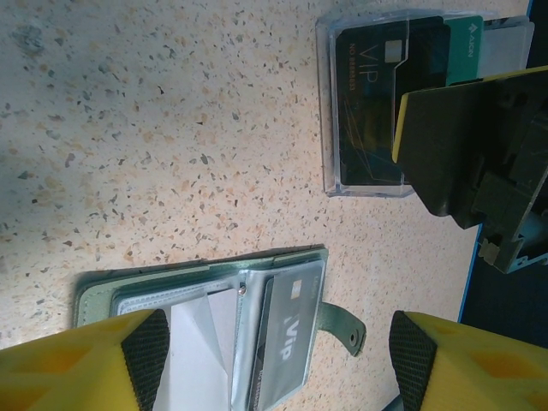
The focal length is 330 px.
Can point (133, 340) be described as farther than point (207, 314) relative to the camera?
No

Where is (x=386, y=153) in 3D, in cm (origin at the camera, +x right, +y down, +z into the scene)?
(6.8, -3.1, 20.1)

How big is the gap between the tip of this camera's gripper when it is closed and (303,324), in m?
0.131

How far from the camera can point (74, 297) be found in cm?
12.2

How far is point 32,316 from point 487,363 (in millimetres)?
135

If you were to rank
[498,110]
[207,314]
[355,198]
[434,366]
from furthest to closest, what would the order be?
1. [355,198]
2. [207,314]
3. [498,110]
4. [434,366]

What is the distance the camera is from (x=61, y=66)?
10.6 cm

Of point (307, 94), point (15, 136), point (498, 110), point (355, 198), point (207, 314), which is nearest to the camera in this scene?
point (15, 136)

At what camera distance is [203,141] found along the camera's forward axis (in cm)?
14.9

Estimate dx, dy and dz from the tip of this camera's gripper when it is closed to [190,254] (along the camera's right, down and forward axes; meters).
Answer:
(-0.040, -0.011, 0.062)

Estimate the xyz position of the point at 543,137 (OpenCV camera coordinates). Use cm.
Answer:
(7.7, -1.9, 9.5)

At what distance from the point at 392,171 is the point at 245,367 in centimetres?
14.2

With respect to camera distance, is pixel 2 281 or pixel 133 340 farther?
pixel 2 281

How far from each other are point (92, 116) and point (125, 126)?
0.039 feet

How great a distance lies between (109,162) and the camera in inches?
4.80

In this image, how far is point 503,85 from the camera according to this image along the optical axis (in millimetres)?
116

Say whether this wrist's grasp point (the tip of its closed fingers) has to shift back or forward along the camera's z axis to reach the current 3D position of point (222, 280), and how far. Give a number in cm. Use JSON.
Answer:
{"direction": "forward", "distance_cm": 6.7}

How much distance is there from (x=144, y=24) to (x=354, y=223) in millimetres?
195

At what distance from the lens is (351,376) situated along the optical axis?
1.017ft

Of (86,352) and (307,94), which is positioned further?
(307,94)

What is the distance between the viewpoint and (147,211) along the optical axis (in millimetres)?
136

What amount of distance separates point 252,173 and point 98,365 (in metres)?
0.123

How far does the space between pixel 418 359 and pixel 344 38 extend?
0.178 m

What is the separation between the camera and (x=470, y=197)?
0.138 metres

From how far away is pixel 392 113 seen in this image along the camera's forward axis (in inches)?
7.58

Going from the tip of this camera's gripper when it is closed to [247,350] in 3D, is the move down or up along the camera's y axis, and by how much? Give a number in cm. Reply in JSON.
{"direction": "down", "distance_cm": 4.4}

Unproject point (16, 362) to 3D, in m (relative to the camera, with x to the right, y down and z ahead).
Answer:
(-0.049, 0.030, 0.063)
